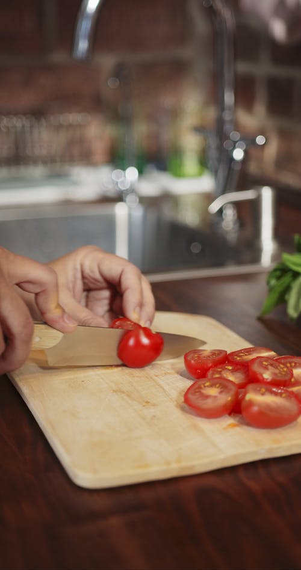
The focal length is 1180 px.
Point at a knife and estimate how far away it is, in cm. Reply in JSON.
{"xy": [97, 346], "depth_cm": 122.4}
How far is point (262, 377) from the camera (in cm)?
112.8
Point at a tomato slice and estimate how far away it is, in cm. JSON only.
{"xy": [212, 397], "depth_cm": 110.5}
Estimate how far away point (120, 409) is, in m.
1.133
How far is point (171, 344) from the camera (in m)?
1.255
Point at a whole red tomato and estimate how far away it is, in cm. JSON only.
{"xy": [139, 347], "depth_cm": 120.4}
